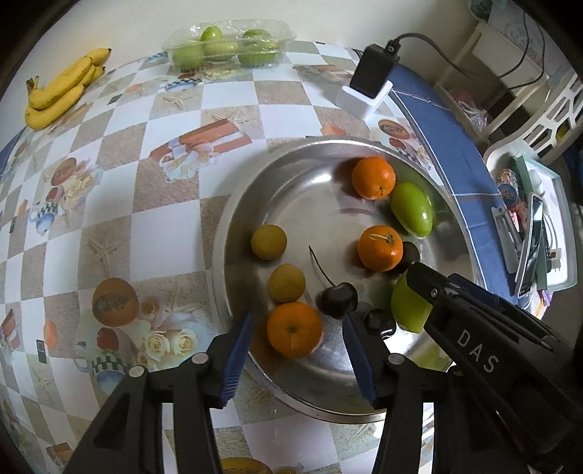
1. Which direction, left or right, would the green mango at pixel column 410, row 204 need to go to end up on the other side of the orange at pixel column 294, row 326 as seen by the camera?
Left.
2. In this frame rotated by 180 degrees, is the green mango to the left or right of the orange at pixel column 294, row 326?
Left.
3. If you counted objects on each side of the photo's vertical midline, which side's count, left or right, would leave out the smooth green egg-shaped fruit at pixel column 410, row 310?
Left.
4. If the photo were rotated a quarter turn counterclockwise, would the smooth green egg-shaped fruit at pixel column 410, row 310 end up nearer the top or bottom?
Top.
